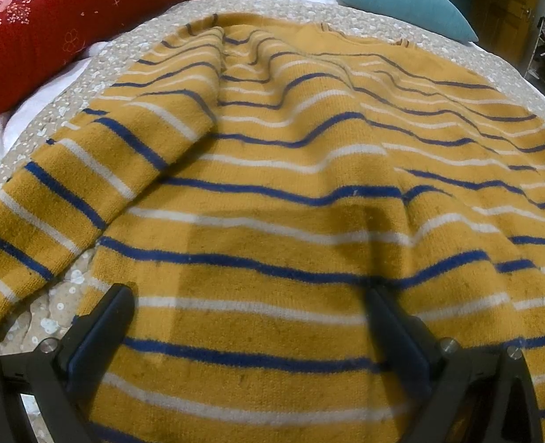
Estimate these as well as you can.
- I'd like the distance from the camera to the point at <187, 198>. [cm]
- 12.7 centimeters
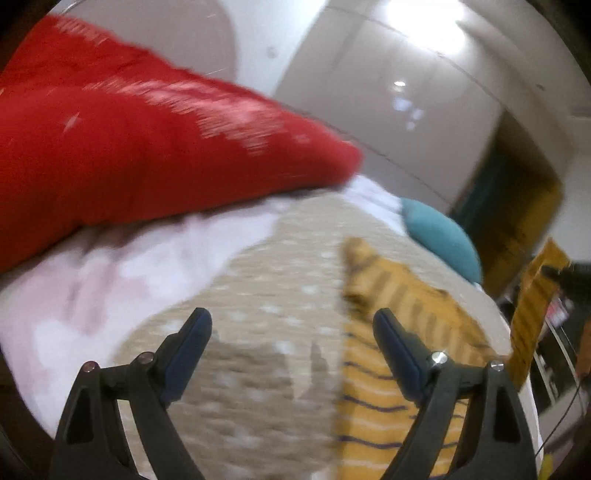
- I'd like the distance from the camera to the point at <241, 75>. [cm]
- 123.1 centimeters
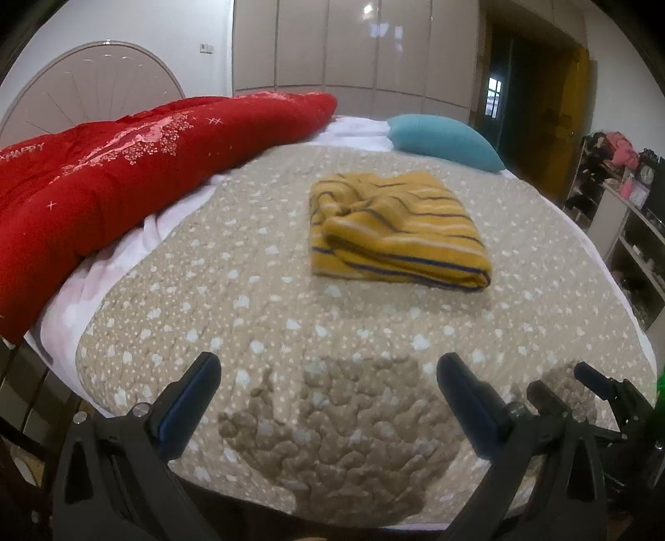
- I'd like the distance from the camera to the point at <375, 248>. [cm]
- 25.6 centimeters
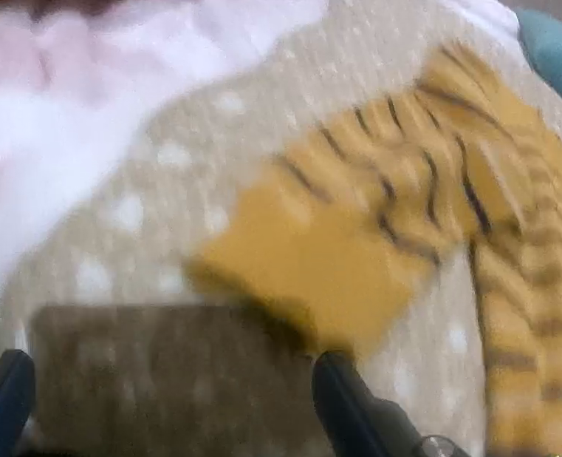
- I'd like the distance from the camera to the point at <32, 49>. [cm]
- 18.8 centimeters
